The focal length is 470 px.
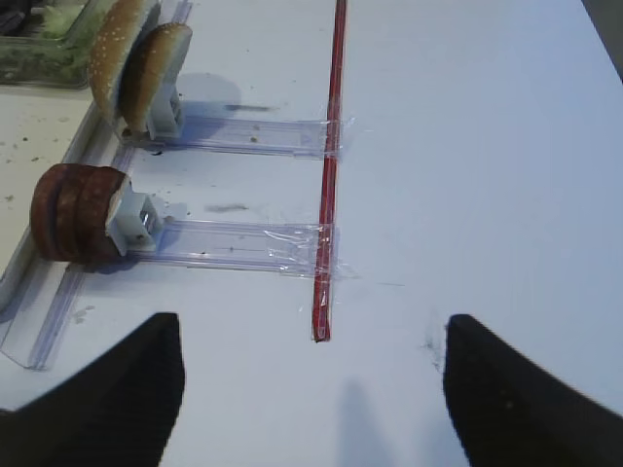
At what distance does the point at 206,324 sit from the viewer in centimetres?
30.1

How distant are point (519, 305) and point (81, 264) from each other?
29.3 cm

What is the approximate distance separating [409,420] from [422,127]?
0.784ft

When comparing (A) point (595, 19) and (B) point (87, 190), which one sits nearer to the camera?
(B) point (87, 190)

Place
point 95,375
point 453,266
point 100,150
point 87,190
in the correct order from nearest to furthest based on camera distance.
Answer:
point 95,375, point 87,190, point 453,266, point 100,150

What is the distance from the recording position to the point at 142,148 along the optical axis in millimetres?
389

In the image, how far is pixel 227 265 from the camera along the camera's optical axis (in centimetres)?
32.6

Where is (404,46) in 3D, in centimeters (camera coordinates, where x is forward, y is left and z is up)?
(47.4, -9.0, 17.2)

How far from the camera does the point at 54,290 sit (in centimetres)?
31.4

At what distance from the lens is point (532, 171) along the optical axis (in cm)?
37.9

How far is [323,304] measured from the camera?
1.017 ft

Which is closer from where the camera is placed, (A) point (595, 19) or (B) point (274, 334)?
(B) point (274, 334)

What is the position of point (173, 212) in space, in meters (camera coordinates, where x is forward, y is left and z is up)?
(0.352, 0.104, 0.005)

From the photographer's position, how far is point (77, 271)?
322mm

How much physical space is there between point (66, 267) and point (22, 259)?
0.086ft

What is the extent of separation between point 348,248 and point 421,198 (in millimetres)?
73

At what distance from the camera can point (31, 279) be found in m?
0.32

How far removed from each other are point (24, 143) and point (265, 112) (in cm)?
19.6

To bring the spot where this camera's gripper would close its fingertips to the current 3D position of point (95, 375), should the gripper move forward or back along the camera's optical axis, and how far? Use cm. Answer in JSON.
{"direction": "back", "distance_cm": 3.3}

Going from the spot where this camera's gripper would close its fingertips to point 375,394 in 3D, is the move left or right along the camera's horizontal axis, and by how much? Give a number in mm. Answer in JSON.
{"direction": "right", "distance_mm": 36}

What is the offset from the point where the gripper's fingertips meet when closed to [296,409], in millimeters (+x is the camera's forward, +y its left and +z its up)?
(152, 10, -75)

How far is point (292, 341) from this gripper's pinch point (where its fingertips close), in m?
0.18

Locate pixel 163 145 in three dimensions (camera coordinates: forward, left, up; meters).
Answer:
(0.390, 0.124, 0.060)

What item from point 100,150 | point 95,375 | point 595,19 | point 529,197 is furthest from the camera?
point 595,19

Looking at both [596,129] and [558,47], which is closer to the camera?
[596,129]

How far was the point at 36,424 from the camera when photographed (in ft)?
0.23

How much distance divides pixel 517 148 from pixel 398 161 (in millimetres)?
100
